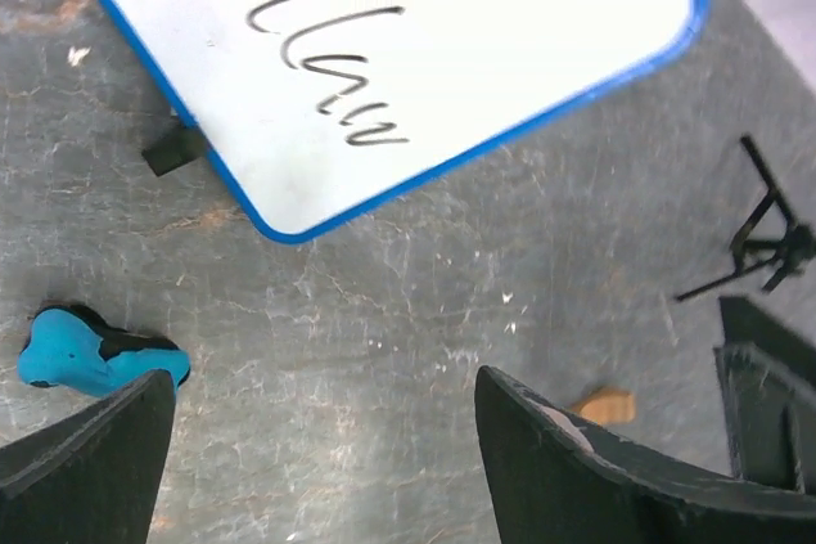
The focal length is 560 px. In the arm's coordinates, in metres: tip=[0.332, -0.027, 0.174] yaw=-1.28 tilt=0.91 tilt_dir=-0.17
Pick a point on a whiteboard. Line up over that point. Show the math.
Whiteboard: at (345, 95)
Where the gripper would land: (171, 321)
Gap right in the picture: about 0.059 m
Gap up in the picture: about 0.102 m
Picture right, in the arm's axes = (cos(yaw), sin(yaw)) = (cos(-1.28), sin(-1.28)) = (0.287, -0.958)
Picture up, in the arm's axes = (-sin(yaw), cos(yaw)) = (0.958, 0.287)
Move = gap right * picture right + gap up * picture up = 0.059 * (0.287, -0.958) + 0.102 * (0.958, 0.287) = (0.115, -0.027) m
Target = tip + move = (0.332, -0.027) + (0.115, -0.027) = (0.447, -0.054) m
Distance to move = sqrt(0.115^2 + (-0.027)^2) = 0.118 m
Lined up to begin with (within 0.02 m)? 0.118 >= 0.02, so no
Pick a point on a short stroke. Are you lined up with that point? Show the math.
Short stroke: at (382, 127)
Where the gripper would land: (171, 321)
Gap right in the picture: about 0.076 m
Gap up in the picture: about 0.090 m
Picture right, in the arm's axes = (cos(yaw), sin(yaw)) = (cos(-1.28), sin(-1.28)) = (0.287, -0.958)
Picture up, in the arm's axes = (-sin(yaw), cos(yaw)) = (0.958, 0.287)
Move = gap right * picture right + gap up * picture up = 0.076 * (0.287, -0.958) + 0.090 * (0.958, 0.287) = (0.108, -0.047) m
Target = tip + move = (0.332, -0.027) + (0.108, -0.047) = (0.440, -0.074) m
Distance to move = sqrt(0.108^2 + (-0.047)^2) = 0.118 m
Lined up (within 0.02 m)? 0.118 >= 0.02, so no
